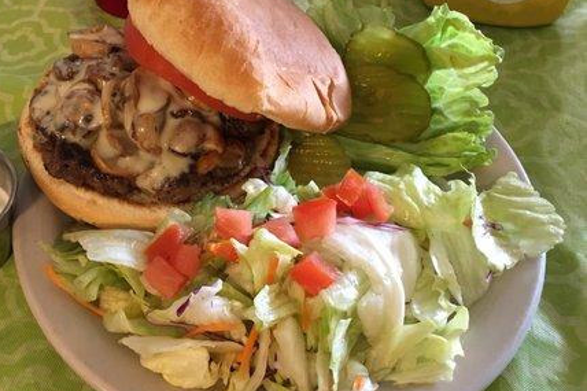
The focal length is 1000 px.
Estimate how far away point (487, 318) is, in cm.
41.0
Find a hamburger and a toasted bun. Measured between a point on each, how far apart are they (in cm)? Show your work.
Hamburger: at (180, 92), depth ≈ 46.1 cm
Toasted bun: at (237, 37), depth ≈ 43.1 cm
Difference in the image plane ≈ 3.4 cm
Depth difference = 46.1 − 43.1 = 3.0 cm
Straight-line distance = √(difference in the image plane² + depth difference²) = √(3.4² + 3.0²) = 4.5 cm
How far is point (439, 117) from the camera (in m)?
0.49
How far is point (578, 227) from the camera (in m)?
0.47
